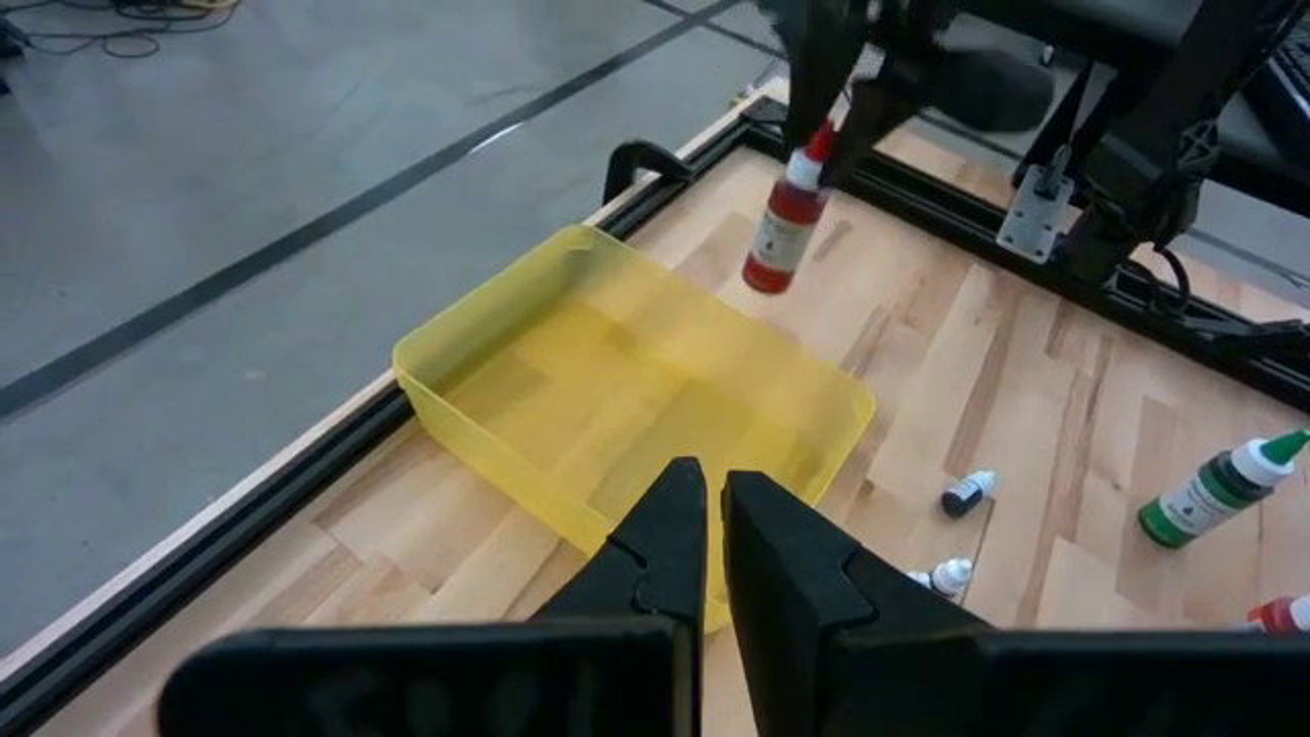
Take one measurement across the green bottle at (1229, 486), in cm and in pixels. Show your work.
Physical span ≈ 3.5 cm
Opposite edges: (1213, 459), (1242, 509)
Apparent span = √((1242 - 1213)² + (509 - 459)²) = 58 px
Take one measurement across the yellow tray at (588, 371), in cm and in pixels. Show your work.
Physical span ≈ 19.3 cm
Opposite edges: (544, 522), (694, 287)
Apparent span = √((694 - 544)² + (522 - 287)²) = 279 px
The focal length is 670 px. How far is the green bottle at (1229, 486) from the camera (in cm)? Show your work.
Depth = focal length · physical span / apparent span = 670 · 3.5 / 58 = 40.4 cm
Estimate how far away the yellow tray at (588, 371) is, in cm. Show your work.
Depth = focal length · physical span / apparent span = 670 · 19.3 / 279 = 46.3 cm
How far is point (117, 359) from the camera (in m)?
1.428
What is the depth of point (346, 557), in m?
0.375
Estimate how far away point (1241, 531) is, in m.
0.487
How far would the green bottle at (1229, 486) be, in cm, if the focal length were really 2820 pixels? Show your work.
Depth = focal length · physical span / apparent span = 2820 · 3.5 / 58 = 170.2 cm
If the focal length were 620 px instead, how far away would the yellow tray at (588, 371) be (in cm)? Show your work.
Depth = focal length · physical span / apparent span = 620 · 19.3 / 279 = 42.9 cm
